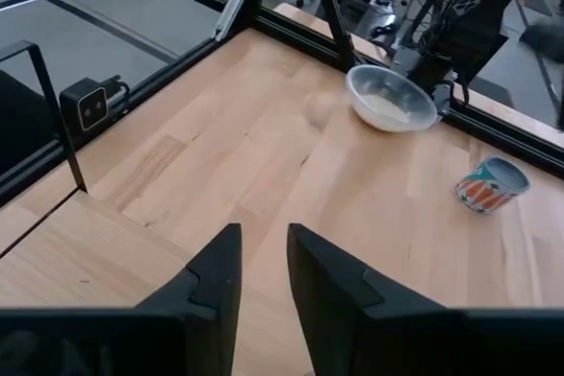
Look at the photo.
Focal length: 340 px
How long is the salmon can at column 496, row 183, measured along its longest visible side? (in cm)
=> 8.2 cm.
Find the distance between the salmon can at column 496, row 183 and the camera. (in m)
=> 0.452 m.
